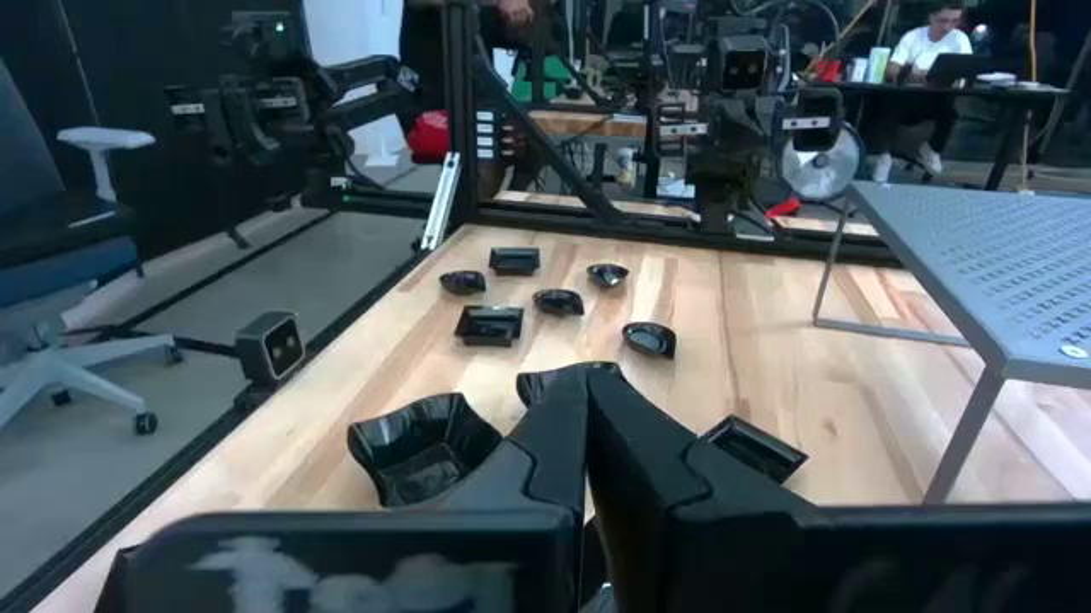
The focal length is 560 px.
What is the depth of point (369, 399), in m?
0.455
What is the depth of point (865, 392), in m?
0.479
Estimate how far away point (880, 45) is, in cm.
326.9
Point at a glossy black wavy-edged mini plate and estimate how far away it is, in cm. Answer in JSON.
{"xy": [607, 274], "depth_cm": 65.6}
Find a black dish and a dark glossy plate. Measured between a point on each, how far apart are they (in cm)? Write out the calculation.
Black dish: at (558, 303), depth ≈ 59.0 cm
Dark glossy plate: at (650, 338), depth ≈ 53.3 cm
Offset in the image plane ≈ 9.2 cm
Depth offset = 59.0 − 53.3 = 5.7 cm
Straight-line distance = √(offset in the image plane² + depth offset²) = √(9.2² + 5.7²) = 10.8 cm
